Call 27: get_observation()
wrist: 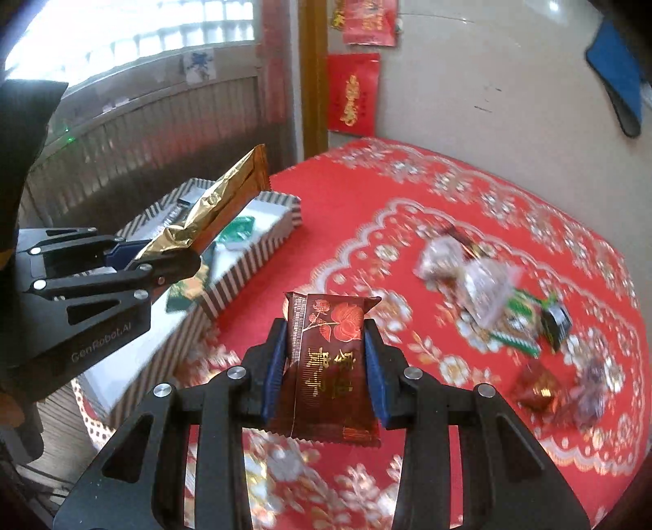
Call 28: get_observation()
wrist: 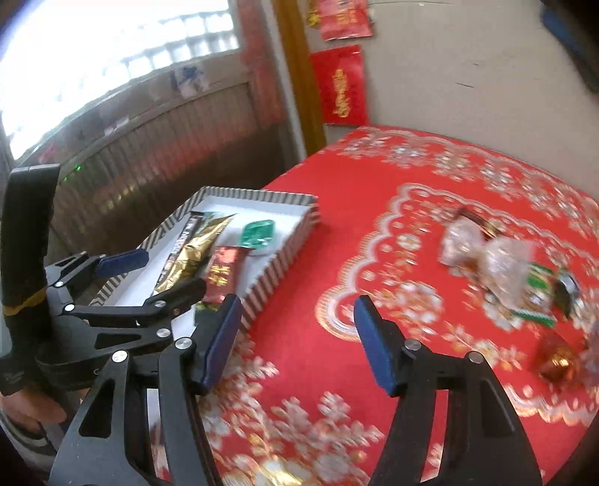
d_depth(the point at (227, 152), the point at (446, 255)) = 0.346 metres
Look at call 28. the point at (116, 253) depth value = 0.402 metres
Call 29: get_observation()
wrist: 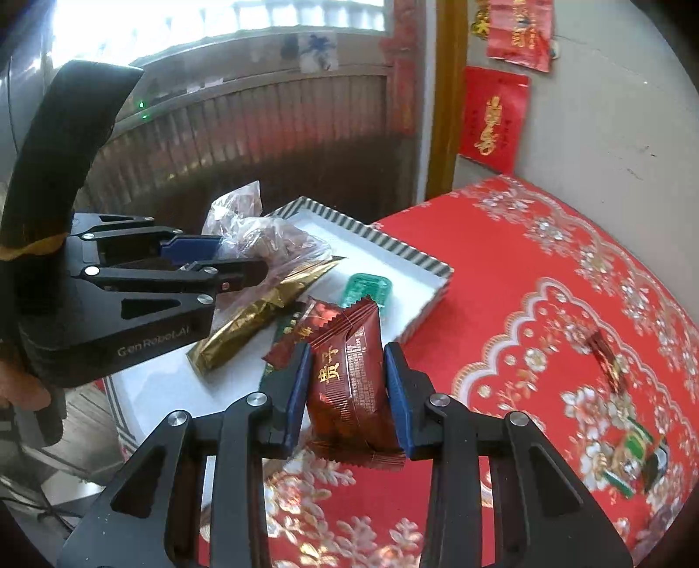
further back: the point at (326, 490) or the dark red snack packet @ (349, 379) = the point at (326, 490)
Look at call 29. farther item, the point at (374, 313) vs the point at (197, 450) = the point at (374, 313)
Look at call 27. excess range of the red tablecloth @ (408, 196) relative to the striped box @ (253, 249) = 0.137 metres
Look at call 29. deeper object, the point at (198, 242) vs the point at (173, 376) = the point at (173, 376)
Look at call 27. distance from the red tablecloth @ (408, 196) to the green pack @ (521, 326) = 0.273 metres
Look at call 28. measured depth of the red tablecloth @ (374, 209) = 0.303 metres
